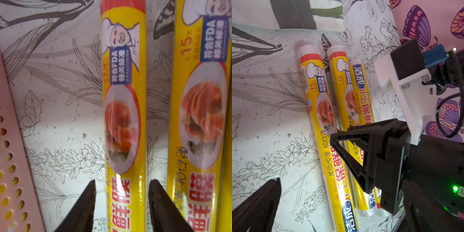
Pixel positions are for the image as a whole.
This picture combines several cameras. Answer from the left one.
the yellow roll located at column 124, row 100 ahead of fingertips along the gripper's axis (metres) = 0.034
